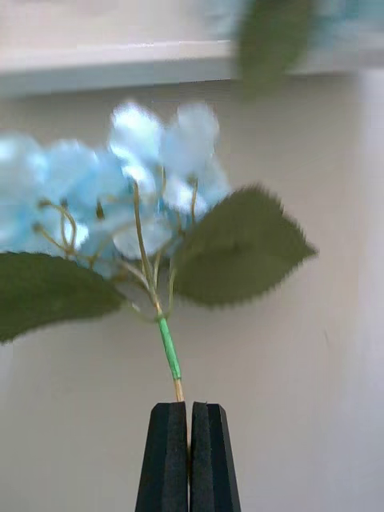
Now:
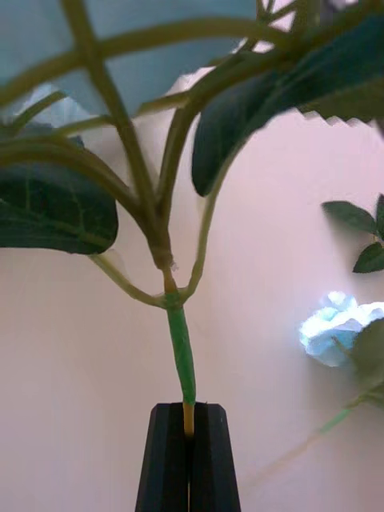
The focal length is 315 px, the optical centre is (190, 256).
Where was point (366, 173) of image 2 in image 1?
out of view
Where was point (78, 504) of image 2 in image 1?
[111, 463]
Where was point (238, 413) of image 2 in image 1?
[327, 448]
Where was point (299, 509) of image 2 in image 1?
out of view
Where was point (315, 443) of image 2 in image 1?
out of view
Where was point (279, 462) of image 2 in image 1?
out of view
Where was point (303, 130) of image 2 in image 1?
out of view
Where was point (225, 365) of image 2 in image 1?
[335, 383]
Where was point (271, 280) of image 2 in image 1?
out of view
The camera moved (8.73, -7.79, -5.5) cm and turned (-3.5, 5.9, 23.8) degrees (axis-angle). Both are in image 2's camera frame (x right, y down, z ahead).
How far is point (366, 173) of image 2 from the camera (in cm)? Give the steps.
Match in image 1: out of view, so can't triangulate
Depth by eye ≈ 39.1 cm
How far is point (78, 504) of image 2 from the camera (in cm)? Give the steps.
Match in image 1: (111, 463)
Lens distortion: too large to triangulate
Depth by eye ≈ 29.1 cm
